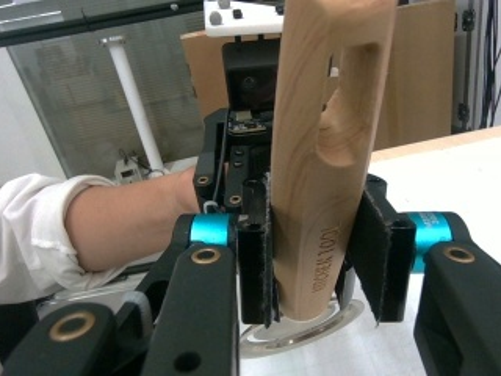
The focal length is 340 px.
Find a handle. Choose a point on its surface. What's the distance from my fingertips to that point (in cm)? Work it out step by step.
Where the fingertips would meet: pixel (302, 207), depth ≈ 11.2 cm
Handle: pixel (310, 198), depth ≈ 8.0 cm
Ahead = object depth - fingertip depth = 8.0 - 11.2 = -3.2 cm
Right of the fingertips ≈ 0.0 cm
Down from the fingertips ≈ -0.4 cm
Distance = sqrt(ahead^2 + right^2 + down^2) = sqrt((-3.2)^2 + 0.0^2 + (-0.4)^2) = 3.2 cm
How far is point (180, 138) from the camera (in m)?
2.638
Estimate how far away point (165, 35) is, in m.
2.368
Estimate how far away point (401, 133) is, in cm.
192.3
